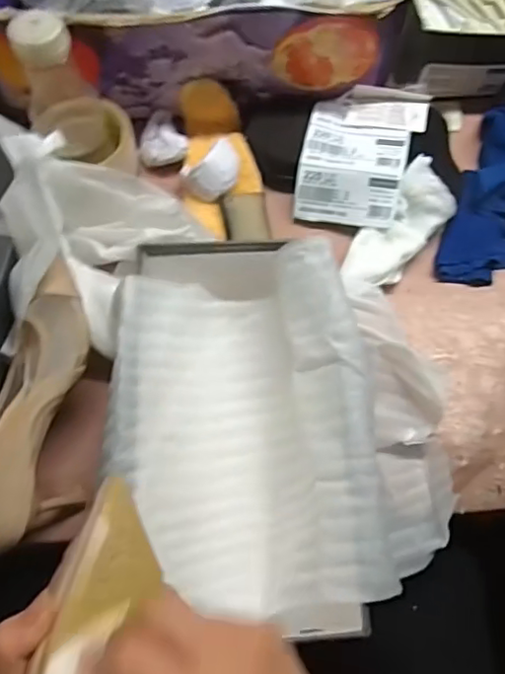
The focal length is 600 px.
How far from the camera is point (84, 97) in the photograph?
1.705 ft

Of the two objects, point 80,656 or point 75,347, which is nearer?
point 80,656

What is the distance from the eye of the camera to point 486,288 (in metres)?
0.580

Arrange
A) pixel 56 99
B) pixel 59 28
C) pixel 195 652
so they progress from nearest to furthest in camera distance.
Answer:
pixel 195 652, pixel 59 28, pixel 56 99

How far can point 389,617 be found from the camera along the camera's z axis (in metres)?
0.488

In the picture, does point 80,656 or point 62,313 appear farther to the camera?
point 62,313

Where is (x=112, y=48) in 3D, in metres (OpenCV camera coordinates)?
(-0.127, -0.264, 0.554)

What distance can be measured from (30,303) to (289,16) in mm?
338

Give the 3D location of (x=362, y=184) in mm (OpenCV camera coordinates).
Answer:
(108, -150, 580)

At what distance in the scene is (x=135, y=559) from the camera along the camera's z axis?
0.324 m

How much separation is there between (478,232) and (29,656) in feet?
1.665

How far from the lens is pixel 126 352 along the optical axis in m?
0.443

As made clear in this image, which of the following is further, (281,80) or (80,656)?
(281,80)

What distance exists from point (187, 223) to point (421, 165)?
0.232 meters

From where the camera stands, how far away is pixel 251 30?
54.0 centimetres

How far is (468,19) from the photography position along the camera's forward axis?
68.4 cm

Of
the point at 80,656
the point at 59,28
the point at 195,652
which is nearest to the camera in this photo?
the point at 195,652

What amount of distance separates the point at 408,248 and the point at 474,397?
0.151 meters

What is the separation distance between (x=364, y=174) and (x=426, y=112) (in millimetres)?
102

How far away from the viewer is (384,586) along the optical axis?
403mm

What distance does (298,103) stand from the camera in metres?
0.627

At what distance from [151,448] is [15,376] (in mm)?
151

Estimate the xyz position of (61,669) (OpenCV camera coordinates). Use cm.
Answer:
(-8.4, 14.7, 27.5)
